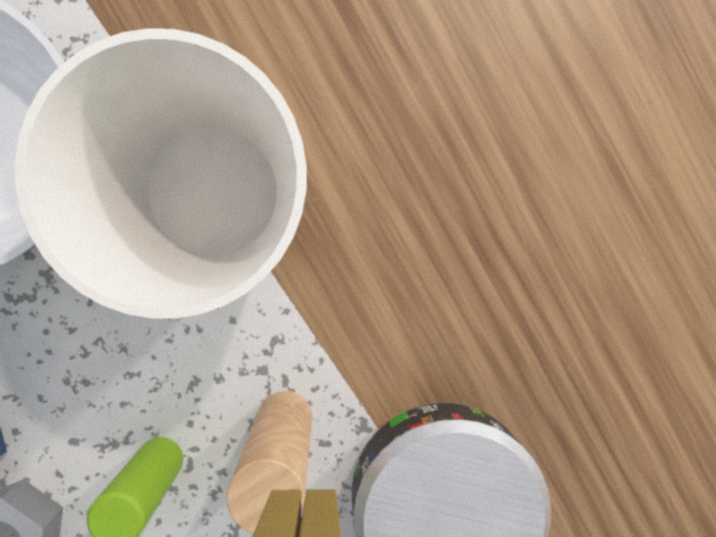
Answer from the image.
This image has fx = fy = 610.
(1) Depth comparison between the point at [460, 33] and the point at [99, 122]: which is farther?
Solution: The point at [460, 33].
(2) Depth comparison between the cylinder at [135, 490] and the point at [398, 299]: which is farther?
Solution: The point at [398, 299].
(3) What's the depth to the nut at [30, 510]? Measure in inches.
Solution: Roughly 10.6 inches.
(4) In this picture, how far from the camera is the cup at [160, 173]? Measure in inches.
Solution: Roughly 10.8 inches.
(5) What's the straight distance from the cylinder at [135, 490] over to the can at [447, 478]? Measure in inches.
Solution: Roughly 4.9 inches.
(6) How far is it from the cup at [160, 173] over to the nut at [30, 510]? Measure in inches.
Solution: Roughly 6.2 inches.
